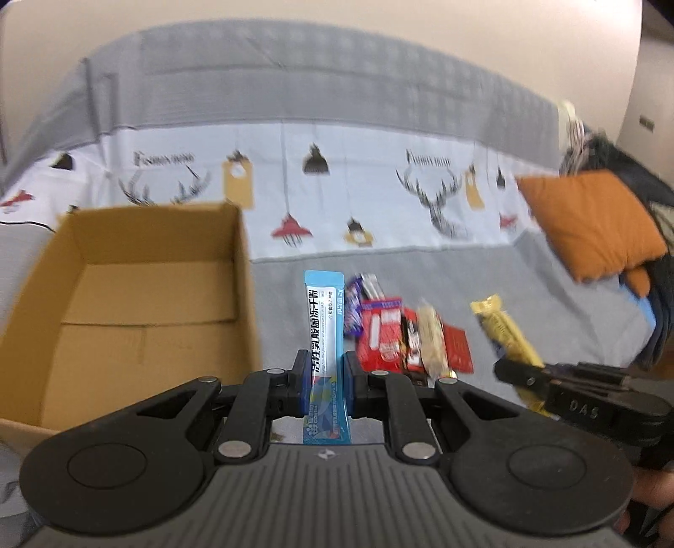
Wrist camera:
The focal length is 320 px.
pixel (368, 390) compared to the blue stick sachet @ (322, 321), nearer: pixel (368, 390)
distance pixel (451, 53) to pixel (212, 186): 78.3 cm
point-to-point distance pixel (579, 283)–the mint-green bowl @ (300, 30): not in frame
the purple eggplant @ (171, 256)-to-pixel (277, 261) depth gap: no purple eggplant in this image
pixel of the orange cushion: (590, 224)
